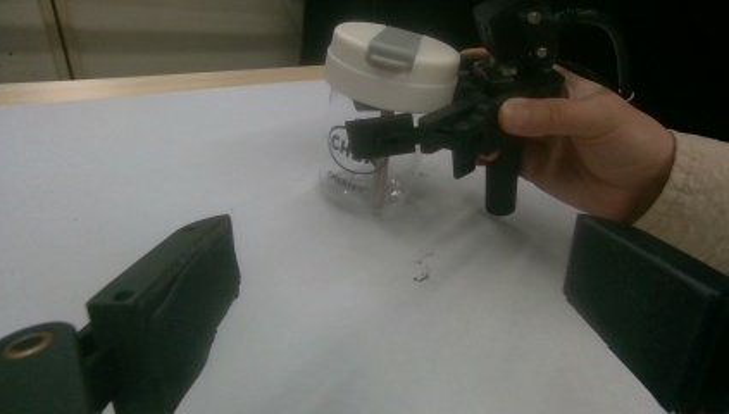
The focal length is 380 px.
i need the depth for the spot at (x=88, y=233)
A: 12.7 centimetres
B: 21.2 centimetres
B: 21.2 centimetres
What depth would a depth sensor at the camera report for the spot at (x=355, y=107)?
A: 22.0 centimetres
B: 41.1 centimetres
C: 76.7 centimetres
A: 22.0 centimetres
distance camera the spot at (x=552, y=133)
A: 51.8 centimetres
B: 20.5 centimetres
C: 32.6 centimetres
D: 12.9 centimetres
B: 20.5 centimetres
